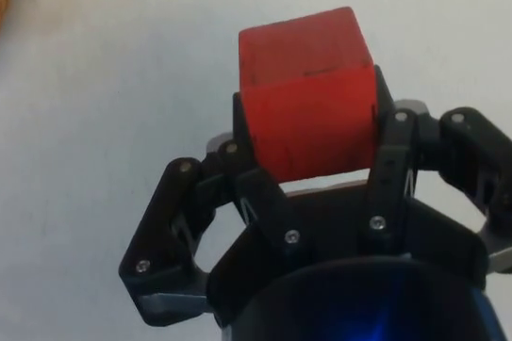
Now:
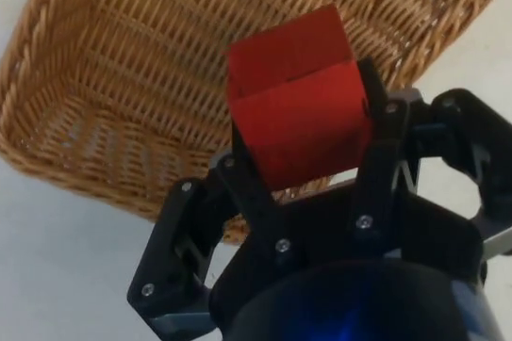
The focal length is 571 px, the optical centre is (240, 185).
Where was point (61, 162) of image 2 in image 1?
out of view
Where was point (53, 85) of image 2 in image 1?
out of view
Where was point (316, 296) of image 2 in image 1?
on the gripper
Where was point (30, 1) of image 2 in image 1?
out of view
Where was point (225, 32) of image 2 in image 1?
out of view
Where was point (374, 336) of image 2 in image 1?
on the gripper
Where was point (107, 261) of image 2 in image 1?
out of view
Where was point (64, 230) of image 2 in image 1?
out of view
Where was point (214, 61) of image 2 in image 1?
out of view
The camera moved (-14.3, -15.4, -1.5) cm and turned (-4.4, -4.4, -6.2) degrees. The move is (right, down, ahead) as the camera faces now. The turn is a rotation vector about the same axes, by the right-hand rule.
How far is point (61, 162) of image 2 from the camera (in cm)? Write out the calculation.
Same point in image 1: out of view, so can't triangulate
Estimated depth ~ 33.1 cm
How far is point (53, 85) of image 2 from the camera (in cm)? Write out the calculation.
Same point in image 1: out of view, so can't triangulate
Estimated depth ~ 33.7 cm
